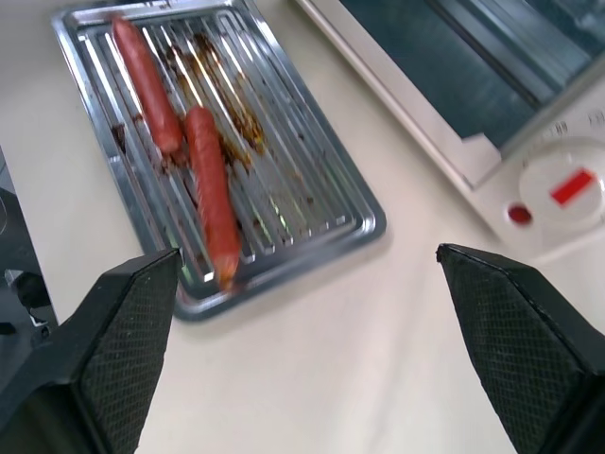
<question>distance camera point <497, 215>
Use inches. No need to be exact. Leave out the unit.</question>
<answer>9</answer>
<question>distance camera point <397, 195>
Use inches. No need to be exact. Leave out the unit.</question>
<answer>10</answer>
<question>distance camera point <545, 177>
Use inches. No need to be exact. Leave out the unit.</question>
<answer>7</answer>
<question>distance camera point <47, 235>
Use inches. No need to be exact. Leave out the unit.</question>
<answer>8</answer>
<question>distance camera point <85, 60>
Use inches. No need to be exact. Leave out the unit.</question>
<answer>10</answer>
